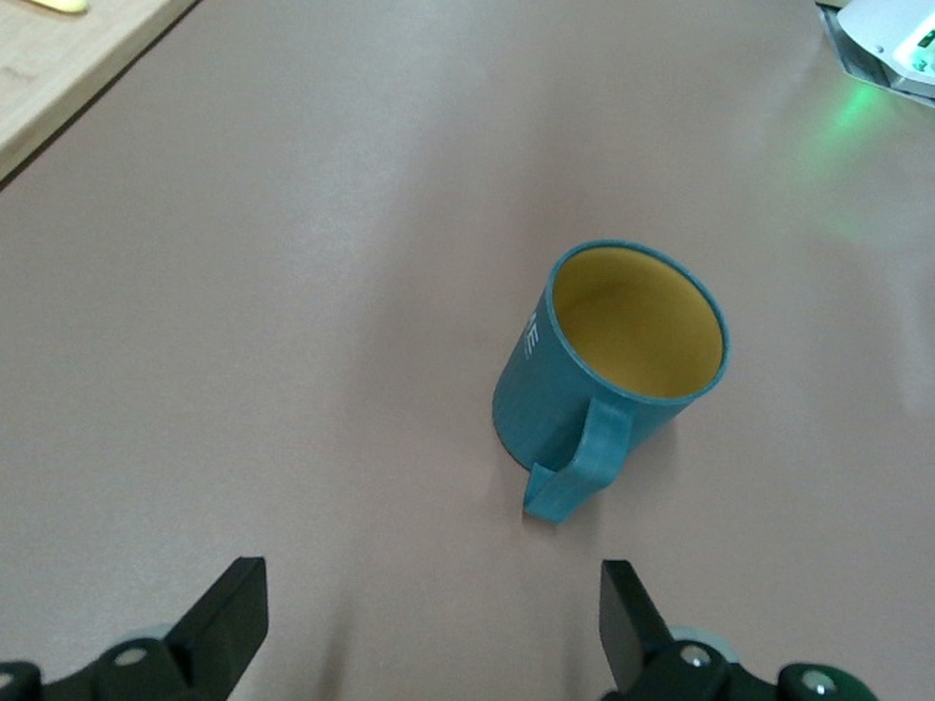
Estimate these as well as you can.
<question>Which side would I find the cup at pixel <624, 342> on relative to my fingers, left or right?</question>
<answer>Hmm, right.</answer>
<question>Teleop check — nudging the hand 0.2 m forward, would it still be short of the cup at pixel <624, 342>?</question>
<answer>no</answer>
